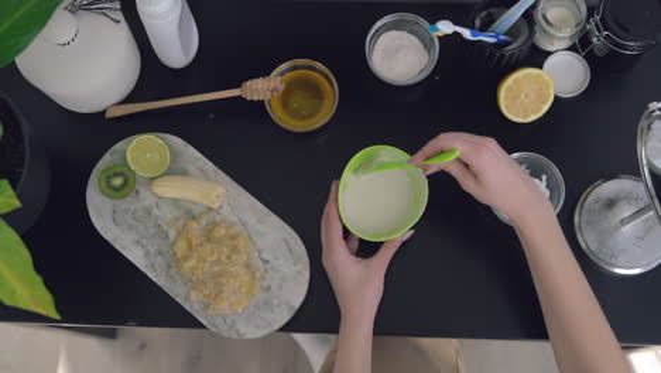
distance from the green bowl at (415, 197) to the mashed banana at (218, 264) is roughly 215 millimetres
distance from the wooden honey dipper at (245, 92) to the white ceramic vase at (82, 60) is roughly 159 millimetres
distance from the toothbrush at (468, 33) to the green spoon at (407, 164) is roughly 141 millimetres
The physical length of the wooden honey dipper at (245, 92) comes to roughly 183 millimetres.
